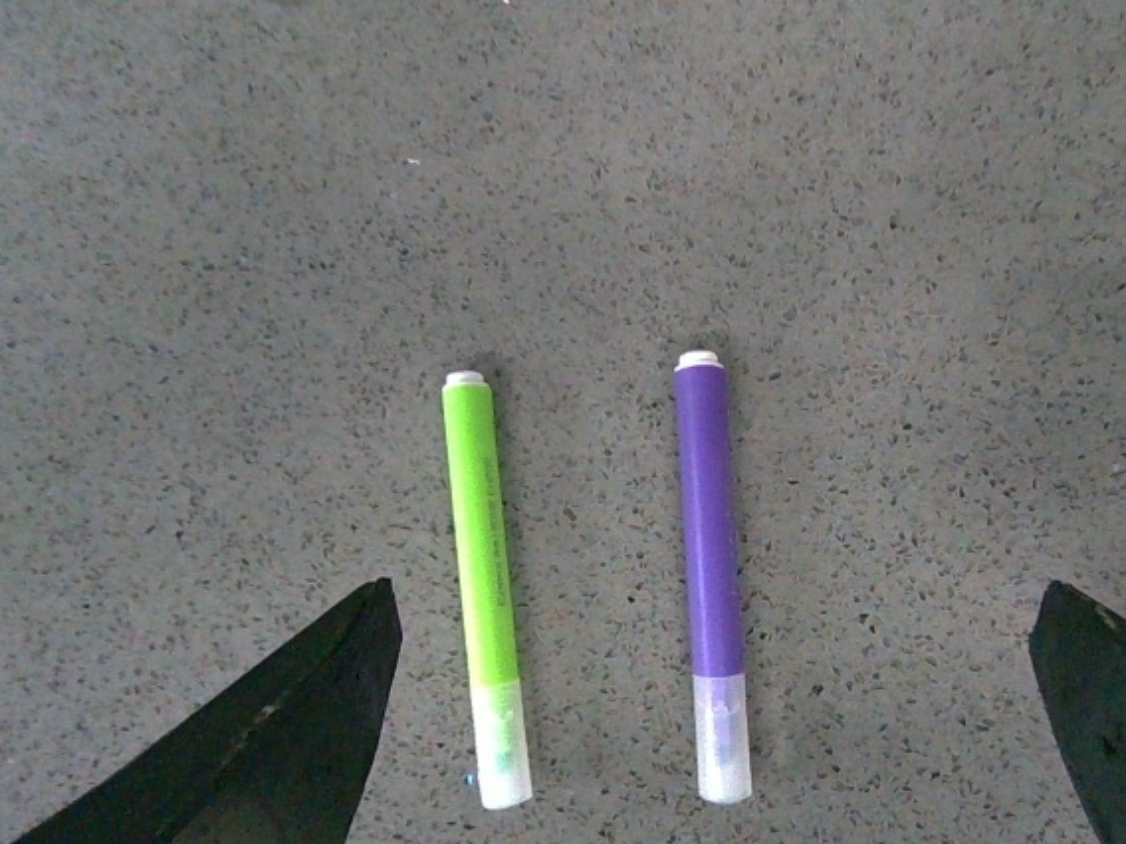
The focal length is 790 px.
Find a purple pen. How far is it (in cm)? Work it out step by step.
Pixel: (724, 781)
Edges: (699, 351), (726, 804)
Span in pixels = sqrt((726 - 699)^2 + (804 - 351)^2) = 454 px
Real span ≈ 13.2 cm
Distance = focal length * real span / span in pixels = 790 * 13.2 / 454 = 23.0 cm
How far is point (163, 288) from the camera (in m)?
0.279
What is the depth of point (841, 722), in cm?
23.2
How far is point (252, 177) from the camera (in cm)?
28.1
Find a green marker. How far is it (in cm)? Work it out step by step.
Pixel: (504, 777)
Edges: (466, 374), (507, 807)
Span in pixels = sqrt((507 - 466)^2 + (807 - 374)^2) = 435 px
Real span ≈ 13.1 cm
Distance = focal length * real span / span in pixels = 790 * 13.1 / 435 = 23.8 cm
